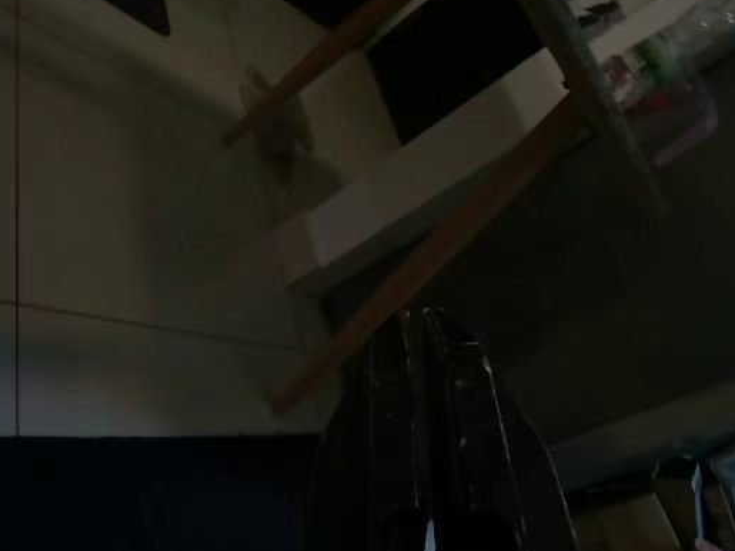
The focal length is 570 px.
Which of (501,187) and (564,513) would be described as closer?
(564,513)

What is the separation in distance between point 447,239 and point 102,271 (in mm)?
531

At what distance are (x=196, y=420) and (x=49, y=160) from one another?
1.525 feet

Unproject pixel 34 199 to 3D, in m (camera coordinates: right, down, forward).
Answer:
(-0.489, -0.112, 0.833)

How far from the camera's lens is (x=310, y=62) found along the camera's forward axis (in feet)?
3.65

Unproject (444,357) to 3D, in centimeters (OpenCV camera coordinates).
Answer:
(1.1, 1.2, 8.4)

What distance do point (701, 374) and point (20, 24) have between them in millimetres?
1258

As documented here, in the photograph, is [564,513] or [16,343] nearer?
[564,513]

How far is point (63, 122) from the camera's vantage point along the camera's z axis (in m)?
0.93

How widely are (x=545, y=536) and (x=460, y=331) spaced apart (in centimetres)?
3.5

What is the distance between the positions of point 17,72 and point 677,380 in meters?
1.17

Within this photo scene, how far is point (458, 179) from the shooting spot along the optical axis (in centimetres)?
107.8

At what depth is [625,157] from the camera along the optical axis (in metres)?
0.61

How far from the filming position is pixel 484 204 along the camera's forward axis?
809 millimetres

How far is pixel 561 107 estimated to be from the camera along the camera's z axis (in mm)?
756

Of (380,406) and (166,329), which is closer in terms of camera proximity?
(380,406)

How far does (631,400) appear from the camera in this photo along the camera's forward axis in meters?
0.94

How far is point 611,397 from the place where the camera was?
954mm

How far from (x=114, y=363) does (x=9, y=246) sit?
217 millimetres

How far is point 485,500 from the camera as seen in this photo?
0.07 metres

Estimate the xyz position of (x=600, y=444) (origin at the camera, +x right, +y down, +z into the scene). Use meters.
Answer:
(0.398, 0.289, 0.957)
